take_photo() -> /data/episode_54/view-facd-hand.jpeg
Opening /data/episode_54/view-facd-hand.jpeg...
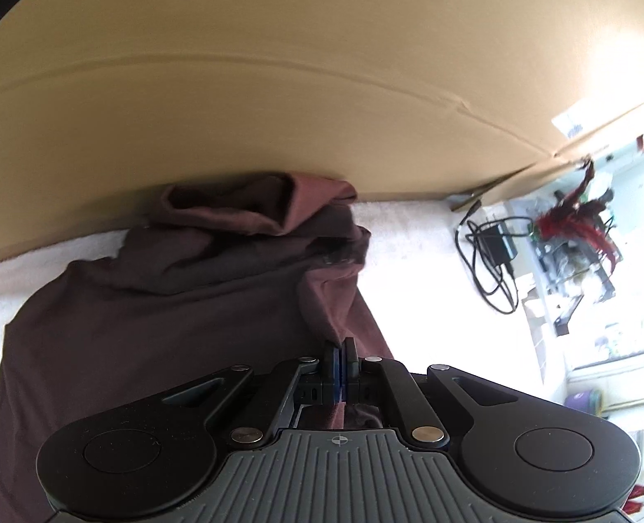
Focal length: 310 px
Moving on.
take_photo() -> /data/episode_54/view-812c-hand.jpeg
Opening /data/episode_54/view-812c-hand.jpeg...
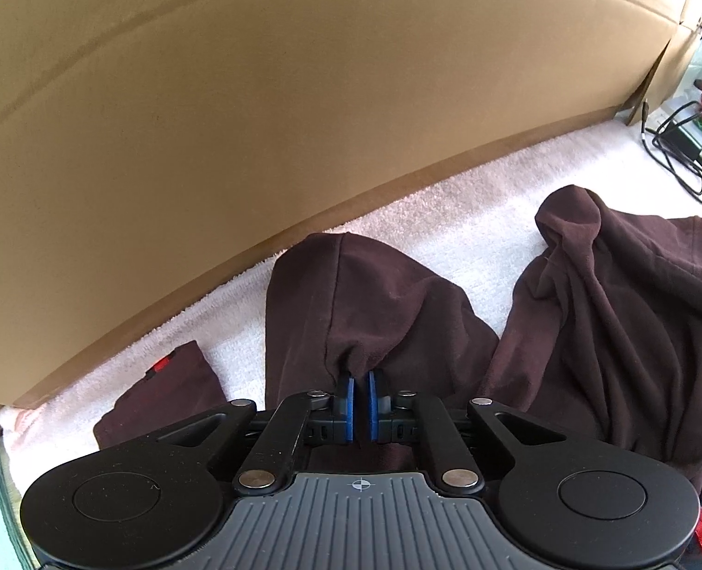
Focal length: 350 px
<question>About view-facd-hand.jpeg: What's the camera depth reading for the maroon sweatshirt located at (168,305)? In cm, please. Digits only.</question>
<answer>18.3</answer>
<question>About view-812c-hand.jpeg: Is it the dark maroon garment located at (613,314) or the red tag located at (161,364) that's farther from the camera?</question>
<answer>red tag</answer>
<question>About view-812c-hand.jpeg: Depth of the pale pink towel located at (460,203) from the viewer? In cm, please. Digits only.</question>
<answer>23.3</answer>
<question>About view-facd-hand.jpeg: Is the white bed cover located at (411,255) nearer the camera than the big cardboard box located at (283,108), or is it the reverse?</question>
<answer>big cardboard box</answer>
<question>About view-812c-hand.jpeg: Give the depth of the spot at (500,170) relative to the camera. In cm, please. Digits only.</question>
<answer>24.7</answer>
